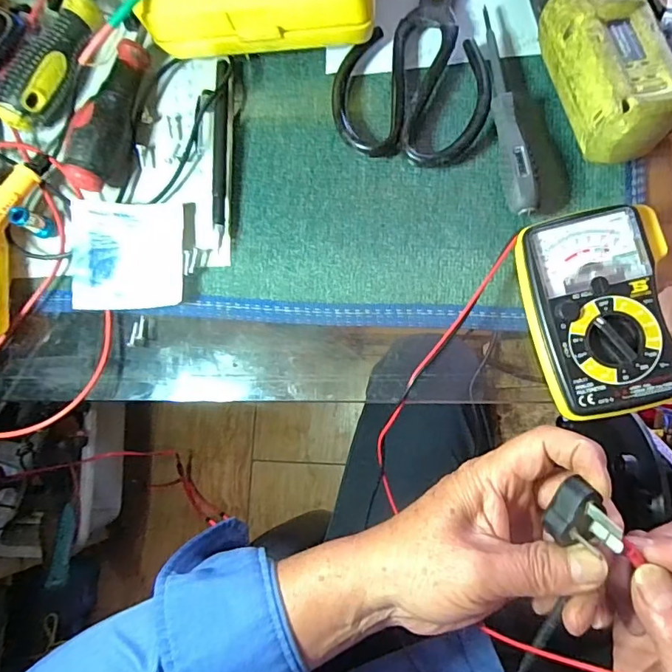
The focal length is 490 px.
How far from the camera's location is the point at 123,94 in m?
0.352

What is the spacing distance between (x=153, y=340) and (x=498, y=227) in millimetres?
237

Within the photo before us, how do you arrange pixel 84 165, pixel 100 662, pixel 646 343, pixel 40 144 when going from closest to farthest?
pixel 646 343
pixel 100 662
pixel 84 165
pixel 40 144

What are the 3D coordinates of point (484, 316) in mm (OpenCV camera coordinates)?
(96, -12, 304)

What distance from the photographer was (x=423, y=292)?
315 mm

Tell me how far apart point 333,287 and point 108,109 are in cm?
18.6

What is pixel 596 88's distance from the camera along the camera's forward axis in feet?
0.815

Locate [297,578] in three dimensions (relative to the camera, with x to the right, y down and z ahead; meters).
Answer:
(-0.021, 0.139, 0.280)

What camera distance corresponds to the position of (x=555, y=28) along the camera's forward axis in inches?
10.72

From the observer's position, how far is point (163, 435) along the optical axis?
1.079m

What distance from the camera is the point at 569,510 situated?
0.231m

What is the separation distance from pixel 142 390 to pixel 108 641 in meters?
0.145

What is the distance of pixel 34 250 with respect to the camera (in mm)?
367

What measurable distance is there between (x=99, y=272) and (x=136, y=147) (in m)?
0.091

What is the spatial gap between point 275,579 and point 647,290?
0.266m

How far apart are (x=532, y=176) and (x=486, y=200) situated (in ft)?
0.121

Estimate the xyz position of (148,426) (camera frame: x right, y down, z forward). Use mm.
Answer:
(-378, 187, 1058)

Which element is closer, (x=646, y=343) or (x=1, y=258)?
(x=646, y=343)

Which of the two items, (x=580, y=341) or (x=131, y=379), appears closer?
(x=580, y=341)

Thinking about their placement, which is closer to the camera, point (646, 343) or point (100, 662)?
point (646, 343)

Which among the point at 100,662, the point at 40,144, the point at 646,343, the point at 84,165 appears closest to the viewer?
the point at 646,343

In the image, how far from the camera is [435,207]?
0.320 meters

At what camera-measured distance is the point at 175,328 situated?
337mm
